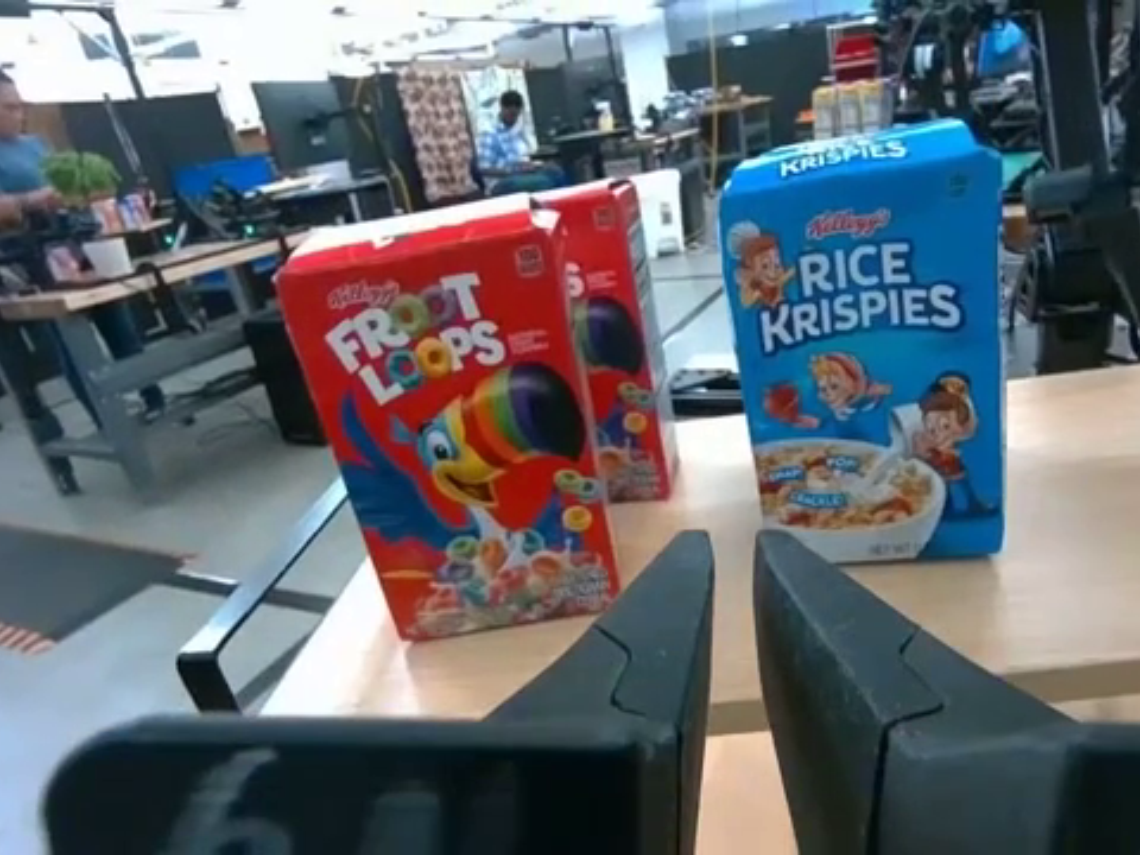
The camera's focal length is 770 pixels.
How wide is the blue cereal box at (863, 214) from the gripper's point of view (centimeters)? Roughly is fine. 7 cm
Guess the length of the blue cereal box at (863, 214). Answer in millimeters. 124 mm
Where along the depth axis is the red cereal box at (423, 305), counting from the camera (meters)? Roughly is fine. 0.20 m
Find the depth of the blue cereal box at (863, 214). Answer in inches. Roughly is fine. 8 in
